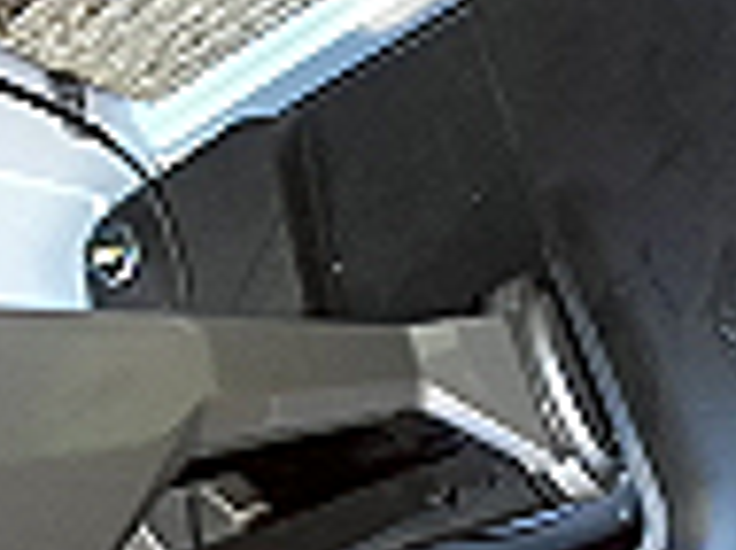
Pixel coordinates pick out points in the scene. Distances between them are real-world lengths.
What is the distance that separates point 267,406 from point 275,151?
41.1 centimetres

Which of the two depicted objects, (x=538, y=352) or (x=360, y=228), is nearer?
(x=538, y=352)

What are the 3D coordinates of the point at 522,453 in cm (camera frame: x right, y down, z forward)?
(7.0, 8.0, 29.4)

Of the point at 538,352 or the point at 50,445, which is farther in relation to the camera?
the point at 538,352

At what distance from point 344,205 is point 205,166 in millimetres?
132

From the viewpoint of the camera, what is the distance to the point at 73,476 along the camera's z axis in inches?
5.04

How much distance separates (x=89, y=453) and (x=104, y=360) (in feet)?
0.068

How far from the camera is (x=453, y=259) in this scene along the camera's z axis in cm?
48.6

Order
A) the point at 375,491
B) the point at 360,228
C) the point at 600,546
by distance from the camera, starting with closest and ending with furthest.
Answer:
the point at 375,491
the point at 600,546
the point at 360,228

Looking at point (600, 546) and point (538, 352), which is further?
point (600, 546)

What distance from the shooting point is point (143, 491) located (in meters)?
0.140

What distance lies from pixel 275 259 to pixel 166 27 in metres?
0.362

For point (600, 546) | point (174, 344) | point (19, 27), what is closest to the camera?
point (174, 344)

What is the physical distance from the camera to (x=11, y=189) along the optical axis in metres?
0.721

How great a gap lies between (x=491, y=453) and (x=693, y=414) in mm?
143

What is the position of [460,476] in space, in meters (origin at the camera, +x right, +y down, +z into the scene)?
(0.038, 0.082, 0.271)

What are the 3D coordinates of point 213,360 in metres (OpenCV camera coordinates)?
(-0.038, 0.021, 0.173)

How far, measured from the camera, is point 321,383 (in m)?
0.209

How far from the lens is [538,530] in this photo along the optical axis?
1.389 ft

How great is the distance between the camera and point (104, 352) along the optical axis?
147 millimetres

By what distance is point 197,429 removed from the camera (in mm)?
163

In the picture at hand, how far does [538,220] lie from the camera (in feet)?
1.471

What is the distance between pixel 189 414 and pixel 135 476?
0.021 meters
